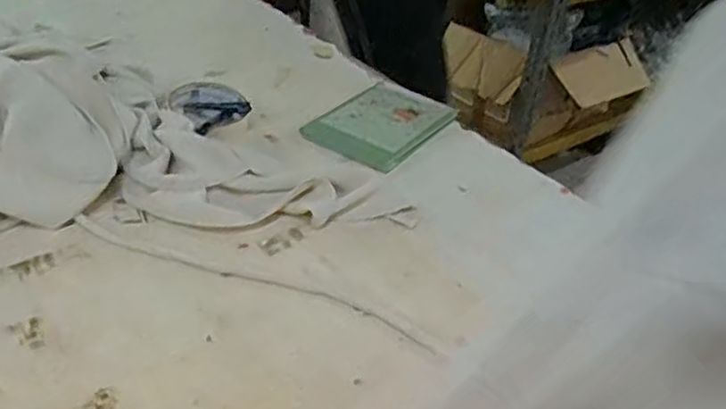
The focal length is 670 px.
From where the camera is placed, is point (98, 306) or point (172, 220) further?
point (172, 220)

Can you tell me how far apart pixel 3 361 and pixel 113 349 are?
0.230 ft

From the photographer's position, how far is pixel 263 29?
92.7cm

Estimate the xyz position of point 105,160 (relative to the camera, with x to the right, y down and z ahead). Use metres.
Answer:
(-0.227, -0.039, 0.594)

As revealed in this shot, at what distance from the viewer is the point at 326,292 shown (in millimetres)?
518

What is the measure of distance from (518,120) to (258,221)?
1.299 m

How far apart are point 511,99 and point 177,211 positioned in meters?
1.304

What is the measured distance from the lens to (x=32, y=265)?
52.1 centimetres

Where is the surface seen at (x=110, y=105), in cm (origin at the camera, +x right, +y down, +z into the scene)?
(-23.0, -9.0, 61.5)

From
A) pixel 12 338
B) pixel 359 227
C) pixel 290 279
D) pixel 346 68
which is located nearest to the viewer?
pixel 12 338

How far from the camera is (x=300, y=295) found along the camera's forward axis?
1.683 feet

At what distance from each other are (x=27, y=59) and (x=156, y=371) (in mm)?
342

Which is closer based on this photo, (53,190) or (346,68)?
(53,190)

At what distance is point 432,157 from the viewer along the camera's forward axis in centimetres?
67.6

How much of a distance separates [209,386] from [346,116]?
1.183ft

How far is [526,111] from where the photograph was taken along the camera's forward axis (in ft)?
5.657

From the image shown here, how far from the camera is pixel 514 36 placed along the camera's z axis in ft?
5.527

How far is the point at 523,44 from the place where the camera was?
65.16 inches

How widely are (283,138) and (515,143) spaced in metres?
1.221

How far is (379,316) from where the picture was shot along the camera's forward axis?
0.498 metres

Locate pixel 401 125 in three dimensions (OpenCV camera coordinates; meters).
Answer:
(0.041, -0.083, 0.713)

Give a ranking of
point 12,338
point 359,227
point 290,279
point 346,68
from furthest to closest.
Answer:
point 346,68
point 359,227
point 290,279
point 12,338

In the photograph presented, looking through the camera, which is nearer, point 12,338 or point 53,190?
point 12,338
